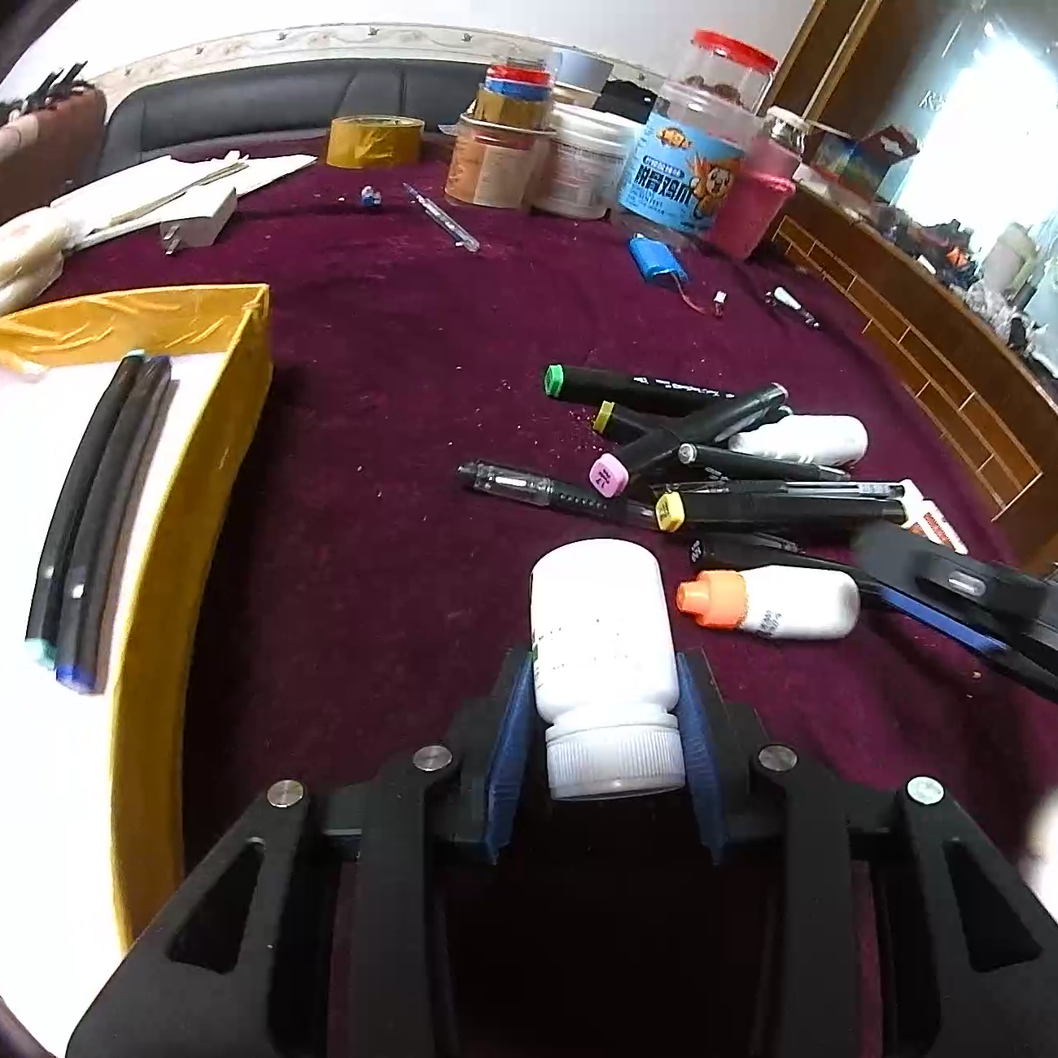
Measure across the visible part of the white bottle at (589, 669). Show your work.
True span: about 3.0 cm
Endpoints: (534, 675), (674, 660)
Span in the image = sqrt((674 - 534)^2 + (675 - 660)^2) = 141 px
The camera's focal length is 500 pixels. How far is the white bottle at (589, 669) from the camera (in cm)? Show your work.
Depth = focal length * true span / span in the image = 500 * 3.0 / 141 = 10.6 cm
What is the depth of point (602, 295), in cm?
31.1
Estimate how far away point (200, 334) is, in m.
0.15
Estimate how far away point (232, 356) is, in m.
0.12
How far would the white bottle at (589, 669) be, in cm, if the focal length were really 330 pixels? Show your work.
Depth = focal length * true span / span in the image = 330 * 3.0 / 141 = 7.0 cm
